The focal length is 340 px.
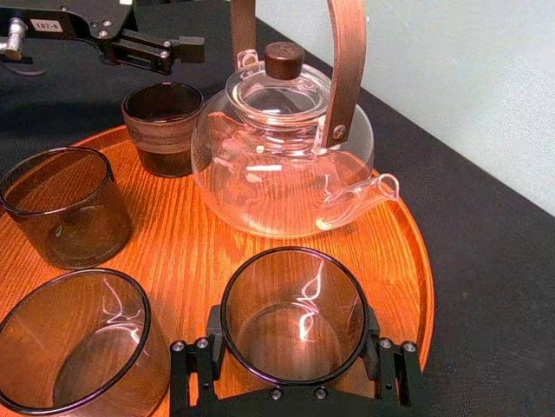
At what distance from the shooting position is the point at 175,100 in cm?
32.1

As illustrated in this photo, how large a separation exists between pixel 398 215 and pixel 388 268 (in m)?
0.054

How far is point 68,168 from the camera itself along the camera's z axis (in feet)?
0.811

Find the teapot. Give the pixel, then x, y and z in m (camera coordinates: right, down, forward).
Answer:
(277,156), at (-0.001, -0.037, 0.221)

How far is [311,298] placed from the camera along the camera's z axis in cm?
20.1

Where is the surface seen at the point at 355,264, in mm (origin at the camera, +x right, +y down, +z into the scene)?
(56, 37, 252)

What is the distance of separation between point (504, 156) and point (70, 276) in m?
0.371

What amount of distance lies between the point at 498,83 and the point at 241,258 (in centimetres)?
28.2

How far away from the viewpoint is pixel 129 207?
11.21 inches

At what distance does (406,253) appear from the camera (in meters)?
0.259

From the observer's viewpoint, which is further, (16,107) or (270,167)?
(16,107)

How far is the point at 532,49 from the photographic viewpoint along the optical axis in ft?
0.916

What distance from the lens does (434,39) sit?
352mm

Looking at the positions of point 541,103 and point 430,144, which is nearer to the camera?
point 541,103

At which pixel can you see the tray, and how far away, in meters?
(195, 252), 0.255 meters

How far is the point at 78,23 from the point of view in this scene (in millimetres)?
248

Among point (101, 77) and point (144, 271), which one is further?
point (101, 77)

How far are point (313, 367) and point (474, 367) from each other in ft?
0.337

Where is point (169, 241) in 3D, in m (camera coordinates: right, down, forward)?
(-0.084, 0.022, 0.261)
